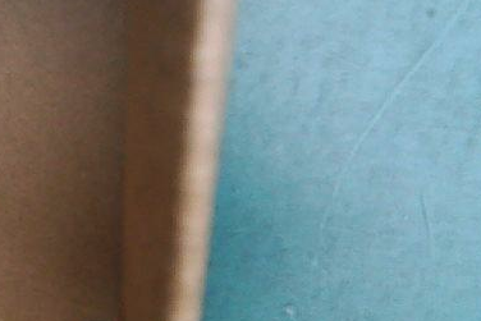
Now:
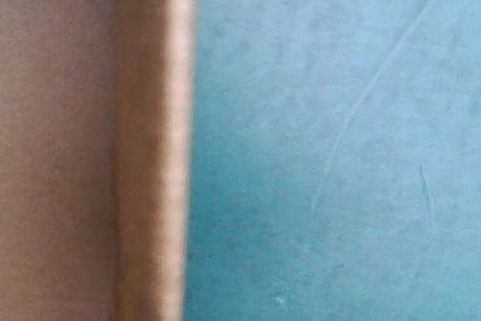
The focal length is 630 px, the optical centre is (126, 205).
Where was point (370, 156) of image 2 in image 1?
[375, 182]
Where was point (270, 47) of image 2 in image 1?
[288, 81]
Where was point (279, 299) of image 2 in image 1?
[289, 311]
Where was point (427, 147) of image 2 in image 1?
[427, 176]
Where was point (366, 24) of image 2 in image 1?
[373, 65]
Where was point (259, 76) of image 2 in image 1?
[276, 105]
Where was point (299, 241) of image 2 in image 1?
[309, 256]
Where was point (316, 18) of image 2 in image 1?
[329, 57]
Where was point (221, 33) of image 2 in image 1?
[245, 67]
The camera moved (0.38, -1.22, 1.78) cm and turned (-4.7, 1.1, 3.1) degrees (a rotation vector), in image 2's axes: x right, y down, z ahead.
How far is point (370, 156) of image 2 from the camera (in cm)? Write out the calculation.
Same point in image 1: (375, 182)
Lens distortion: small
Without the rotation = (375, 182) rotated by (4.7, -1.1, -3.1) degrees = (360, 117)
Parallax in y = 117 - 156 = -39 px
Pixels from centre = 117 - 205 = -88 px
Depth = (focal length · move down - pixels from centre · move ahead) / parallax = (630 · (-1.22) - (-88) · 1.78) / (-39) = (-768.6 - (-156.64)) / (-39) = -611.96 / (-39) = 15.7 cm
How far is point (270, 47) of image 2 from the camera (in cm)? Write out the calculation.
Same point in image 1: (288, 81)
Lens distortion: small
Without the rotation = (288, 81) rotated by (4.7, -1.1, -3.1) degrees = (270, 19)
Parallax in y = 19 - 47 = -28 px
Pixels from centre = 19 - 205 = -186 px
Depth = (focal length · move down - pixels from centre · move ahead) / parallax = (630 · (-1.22) - (-186) · 1.78) / (-28) = (-768.6 - (-331.08)) / (-28) = -437.52 / (-28) = 15.6 cm
